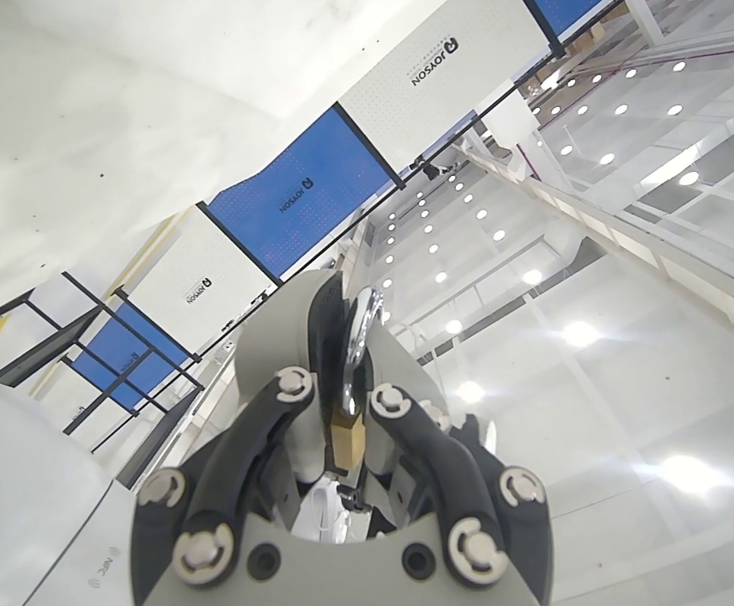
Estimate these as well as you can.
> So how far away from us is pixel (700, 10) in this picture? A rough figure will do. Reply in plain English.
Estimated at 10.4 m.
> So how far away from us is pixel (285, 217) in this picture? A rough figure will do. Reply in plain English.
Estimated at 3.4 m.
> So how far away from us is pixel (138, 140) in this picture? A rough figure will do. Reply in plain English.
Estimated at 0.2 m.
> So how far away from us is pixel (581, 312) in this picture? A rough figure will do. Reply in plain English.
Estimated at 8.8 m.
